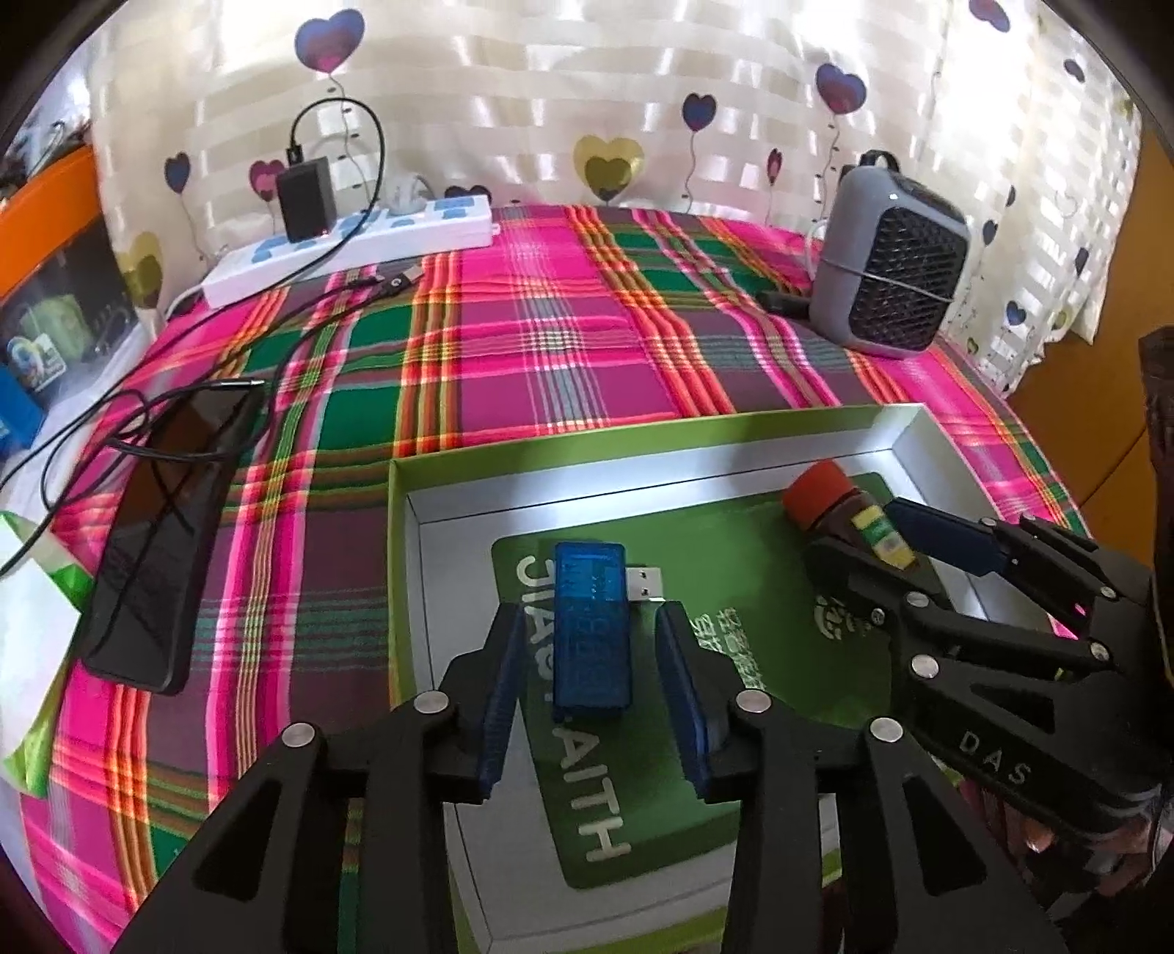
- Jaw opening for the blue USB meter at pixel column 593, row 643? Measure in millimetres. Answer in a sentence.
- Side to side, the width of the blue USB meter at pixel column 593, row 643 is about 21 mm.
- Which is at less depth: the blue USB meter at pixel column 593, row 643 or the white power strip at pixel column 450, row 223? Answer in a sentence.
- Of the two, the blue USB meter at pixel column 593, row 643 and the white power strip at pixel column 450, row 223, the one nearest the camera is the blue USB meter.
